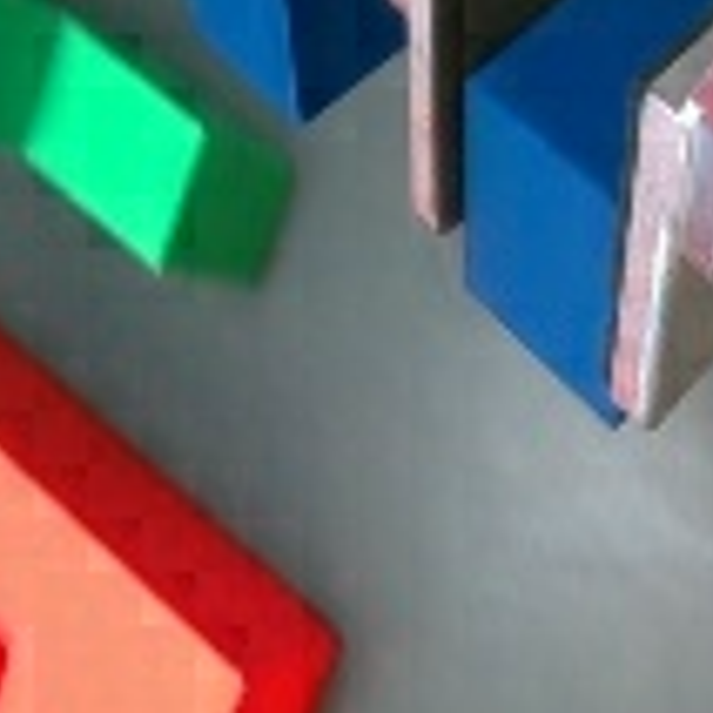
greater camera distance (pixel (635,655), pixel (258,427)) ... Pixel (258,427).
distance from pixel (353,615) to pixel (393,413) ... 0.05 m.
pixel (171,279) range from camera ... 0.33 m.
